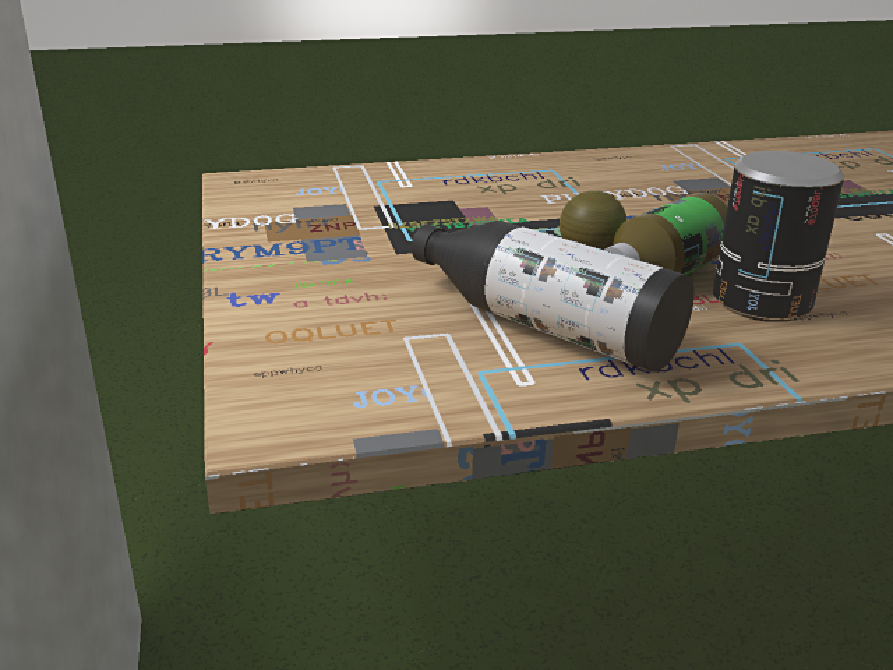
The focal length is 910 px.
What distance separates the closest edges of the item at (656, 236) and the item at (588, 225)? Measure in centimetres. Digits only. 1
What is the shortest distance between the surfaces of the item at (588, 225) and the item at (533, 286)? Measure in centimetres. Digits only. 7
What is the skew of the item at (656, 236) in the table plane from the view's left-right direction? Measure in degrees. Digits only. 43
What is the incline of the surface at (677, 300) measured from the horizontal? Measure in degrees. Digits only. 90
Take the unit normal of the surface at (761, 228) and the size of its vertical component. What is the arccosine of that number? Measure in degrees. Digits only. 90
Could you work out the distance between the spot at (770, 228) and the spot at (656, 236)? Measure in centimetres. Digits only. 8
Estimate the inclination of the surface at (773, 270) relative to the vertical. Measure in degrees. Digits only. 0
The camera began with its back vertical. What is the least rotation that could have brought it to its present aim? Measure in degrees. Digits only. 28
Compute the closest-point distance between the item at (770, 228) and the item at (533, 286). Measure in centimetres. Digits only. 7
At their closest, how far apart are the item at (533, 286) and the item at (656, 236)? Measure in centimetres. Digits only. 3
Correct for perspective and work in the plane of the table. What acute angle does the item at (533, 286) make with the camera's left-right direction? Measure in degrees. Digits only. 39
